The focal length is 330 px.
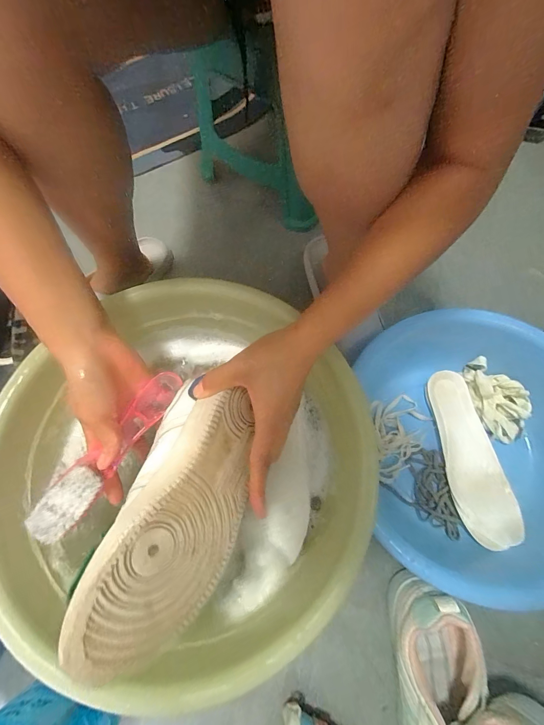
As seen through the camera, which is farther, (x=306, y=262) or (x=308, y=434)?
(x=306, y=262)

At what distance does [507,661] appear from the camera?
0.400 metres

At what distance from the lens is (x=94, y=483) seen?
30.2 centimetres

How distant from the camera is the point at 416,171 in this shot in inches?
10.41

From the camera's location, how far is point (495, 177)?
26.4 centimetres

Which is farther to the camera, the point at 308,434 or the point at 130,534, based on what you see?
the point at 308,434

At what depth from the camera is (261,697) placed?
1.305 ft

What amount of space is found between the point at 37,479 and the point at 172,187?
59.2 cm

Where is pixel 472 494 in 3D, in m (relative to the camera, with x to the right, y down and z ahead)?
(0.269, 0.177, 0.439)

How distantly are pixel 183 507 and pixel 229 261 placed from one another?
517mm

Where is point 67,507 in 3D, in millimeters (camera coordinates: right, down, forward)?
(-185, 132, 296)

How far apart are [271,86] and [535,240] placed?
56.6 cm

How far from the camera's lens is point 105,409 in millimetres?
294

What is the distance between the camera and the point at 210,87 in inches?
20.71

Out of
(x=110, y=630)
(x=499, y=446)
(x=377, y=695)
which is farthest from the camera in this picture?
(x=499, y=446)

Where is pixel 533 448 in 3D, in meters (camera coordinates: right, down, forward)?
(0.366, 0.121, 0.459)

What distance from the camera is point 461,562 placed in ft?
1.247

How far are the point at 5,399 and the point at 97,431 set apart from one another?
0.485ft

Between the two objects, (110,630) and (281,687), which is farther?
(281,687)

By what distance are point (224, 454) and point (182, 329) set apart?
0.737ft

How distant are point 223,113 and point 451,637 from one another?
0.815m

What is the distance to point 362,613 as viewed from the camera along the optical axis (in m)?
0.425

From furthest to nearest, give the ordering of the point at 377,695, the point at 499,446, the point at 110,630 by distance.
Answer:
the point at 499,446
the point at 377,695
the point at 110,630
